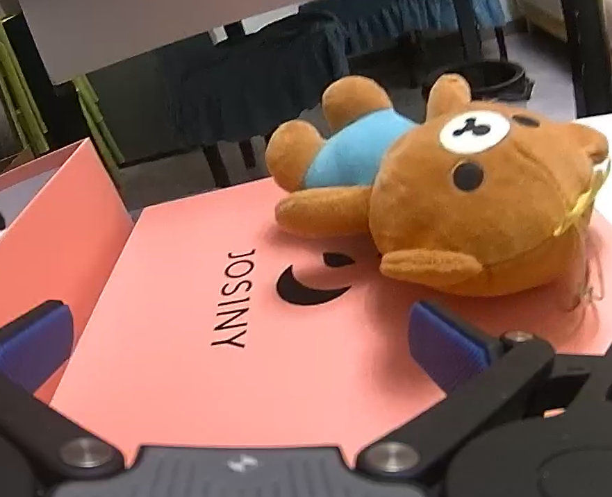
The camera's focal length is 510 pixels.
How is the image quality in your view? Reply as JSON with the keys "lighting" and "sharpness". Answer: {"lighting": "bright on the pink surface, darker in the background", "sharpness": "slightly soft, but the main objects are clear"}
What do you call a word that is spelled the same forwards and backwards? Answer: A word that reads the same in both directions is called a palindrome.
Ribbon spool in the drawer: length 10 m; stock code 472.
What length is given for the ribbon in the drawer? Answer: 10 m
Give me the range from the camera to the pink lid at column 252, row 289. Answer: 31.8 centimetres
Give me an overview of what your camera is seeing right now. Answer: A brown plush bear with a blue body is lying on a flat pink surface printed with the word JOSINY and a black design. More pink cardboard stands at the left, and dark cloth, table legs and a black bin are visible in the background. The two arms of a gripper with blue pads reach in from the bottom of the view.
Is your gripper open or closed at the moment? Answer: Your gripper is open, with its two blue pads spread wide apart.
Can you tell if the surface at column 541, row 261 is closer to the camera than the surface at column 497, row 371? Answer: No
